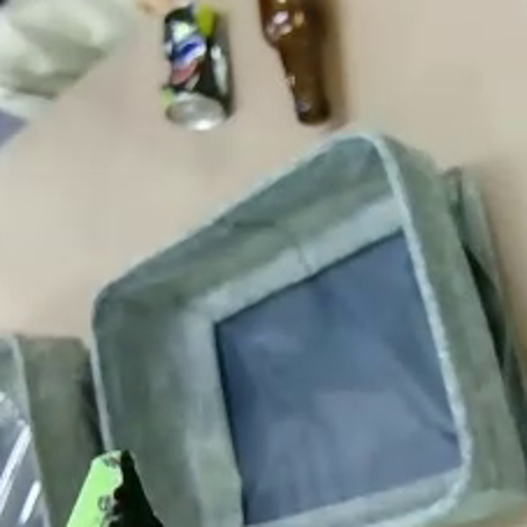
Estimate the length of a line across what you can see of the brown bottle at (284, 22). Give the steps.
Physical size ≈ 4.9 cm
Endpoints: (262, 26), (324, 16)
Apparent size = √((324 - 262)² + (26 - 16)²) = 63 px
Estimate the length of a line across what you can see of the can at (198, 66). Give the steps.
Physical size ≈ 5.0 cm
Endpoints: (170, 66), (228, 66)
Apparent size = 228 - 170 = 58 px
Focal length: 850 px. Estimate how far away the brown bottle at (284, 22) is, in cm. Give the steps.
Depth = focal length · physical size / apparent size = 850 · 4.9 / 63 = 66.1 cm
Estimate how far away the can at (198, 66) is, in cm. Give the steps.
Depth = focal length · physical size / apparent size = 850 · 5.0 / 58 = 73.3 cm
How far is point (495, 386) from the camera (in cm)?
44.8
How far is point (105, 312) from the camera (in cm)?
60.8
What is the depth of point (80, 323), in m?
0.786
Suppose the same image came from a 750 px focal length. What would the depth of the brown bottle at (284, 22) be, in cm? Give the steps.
Depth = focal length · physical size / apparent size = 750 · 4.9 / 63 = 58.3 cm
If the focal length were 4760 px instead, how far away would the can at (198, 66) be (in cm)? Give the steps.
Depth = focal length · physical size / apparent size = 4760 · 5.0 / 58 = 410.3 cm
